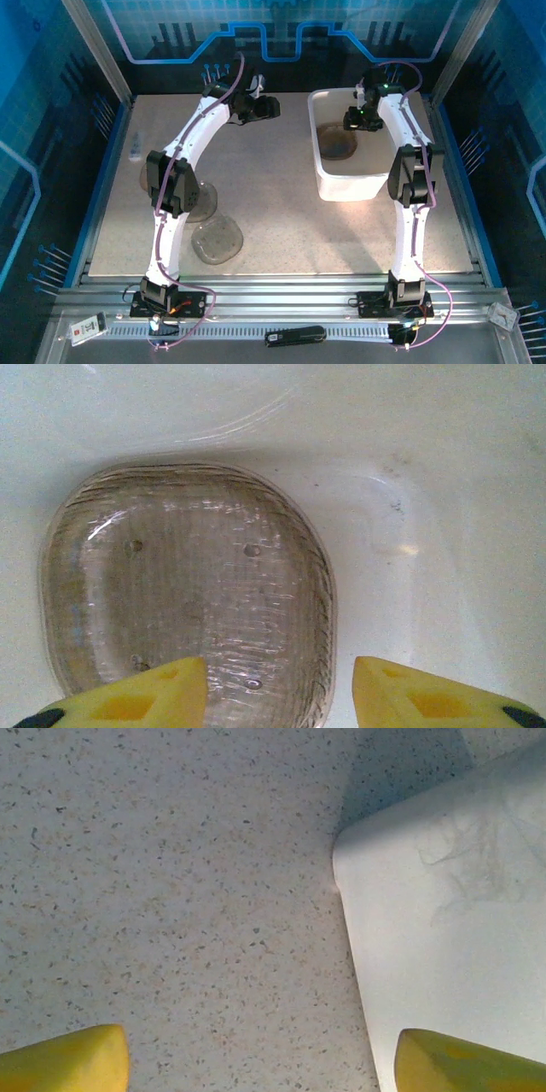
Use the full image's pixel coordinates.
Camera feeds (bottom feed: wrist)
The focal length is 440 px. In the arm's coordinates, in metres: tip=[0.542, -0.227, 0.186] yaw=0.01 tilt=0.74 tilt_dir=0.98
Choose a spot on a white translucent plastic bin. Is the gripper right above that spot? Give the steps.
White translucent plastic bin: pixel (479, 959)
Spot straight below the gripper: (125, 983)
Error right in the image ≈ 0.135 m
Error up in the image ≈ 0.017 m
Image right, in the arm's axes = (cos(yaw), sin(yaw)) = (cos(0.01), sin(0.01)) = (1.000, 0.010)
Image up, in the arm's axes = (-sin(yaw), cos(yaw)) = (-0.010, 1.000)
Move = error right · image right + error up · image up = 0.135 · (1.000, 0.010) + 0.017 · (-0.010, 1.000) = (0.135, 0.018) m
Target = tip + move = (0.542, -0.227) + (0.135, 0.018) = (0.677, -0.209) m
Distance to move = √(0.135² + 0.018²) = 0.136 m
Lined up (within 0.02 m)? 0.136 ≥ 0.02, so no
